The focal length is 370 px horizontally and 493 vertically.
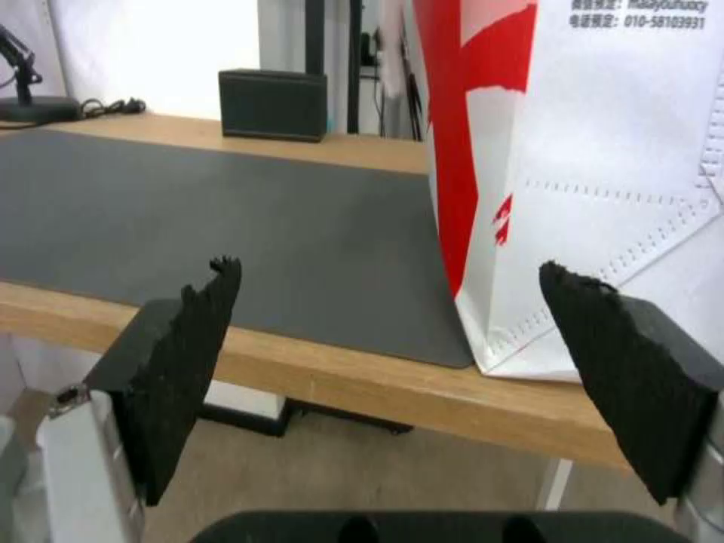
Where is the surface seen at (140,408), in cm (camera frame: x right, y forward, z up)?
(-4.8, 8.0, -2.3)

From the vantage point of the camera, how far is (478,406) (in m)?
0.23

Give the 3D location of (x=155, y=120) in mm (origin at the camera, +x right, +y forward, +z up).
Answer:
(-501, 885, 273)

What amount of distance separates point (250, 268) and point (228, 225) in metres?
0.10

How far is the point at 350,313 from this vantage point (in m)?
0.30

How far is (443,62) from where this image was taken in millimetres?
228

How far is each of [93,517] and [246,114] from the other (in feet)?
2.52

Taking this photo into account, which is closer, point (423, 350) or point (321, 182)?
point (423, 350)

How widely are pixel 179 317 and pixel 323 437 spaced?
1.26 meters

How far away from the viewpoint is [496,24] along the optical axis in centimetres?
19.4

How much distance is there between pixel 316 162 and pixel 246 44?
1.285ft

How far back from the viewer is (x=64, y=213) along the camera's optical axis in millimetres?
430

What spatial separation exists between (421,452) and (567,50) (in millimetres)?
1211

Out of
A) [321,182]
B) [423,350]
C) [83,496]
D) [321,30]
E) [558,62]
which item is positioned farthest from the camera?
[321,30]

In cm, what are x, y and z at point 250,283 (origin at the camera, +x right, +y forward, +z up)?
(-10.0, 33.0, -0.9)

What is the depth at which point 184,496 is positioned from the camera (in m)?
1.10

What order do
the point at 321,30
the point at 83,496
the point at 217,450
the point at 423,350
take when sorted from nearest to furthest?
the point at 83,496 → the point at 423,350 → the point at 321,30 → the point at 217,450

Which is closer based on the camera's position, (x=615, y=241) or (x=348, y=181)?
(x=615, y=241)

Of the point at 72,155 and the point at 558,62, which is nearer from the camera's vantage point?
the point at 558,62

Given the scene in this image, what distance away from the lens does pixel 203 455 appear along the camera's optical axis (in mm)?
1204

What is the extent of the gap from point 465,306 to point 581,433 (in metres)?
0.09

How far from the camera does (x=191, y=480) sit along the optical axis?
113.8cm

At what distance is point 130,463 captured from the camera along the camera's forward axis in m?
0.08
